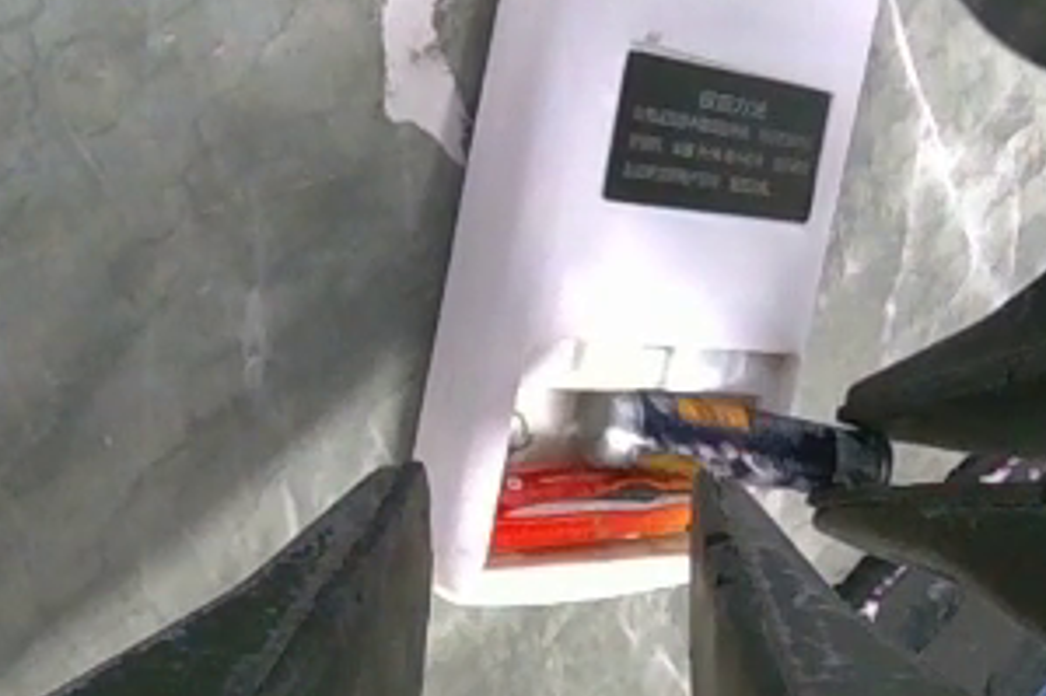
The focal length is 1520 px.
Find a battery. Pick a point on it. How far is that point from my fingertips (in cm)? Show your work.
Where the fingertips would meet: at (556, 502), depth ≈ 14.9 cm
Battery: at (648, 428), depth ≈ 18.6 cm
Forward = object depth - fingertip depth = 18.6 - 14.9 = 3.7 cm
Right of the fingertips ≈ 1.0 cm
Down from the fingertips ≈ -0.5 cm
Distance = sqrt(forward^2 + right^2 + down^2) = sqrt(3.7^2 + 1.0^2 + (-0.5)^2) = 3.9 cm
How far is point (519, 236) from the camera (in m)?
0.166
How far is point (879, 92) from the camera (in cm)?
23.0
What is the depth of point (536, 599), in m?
0.185
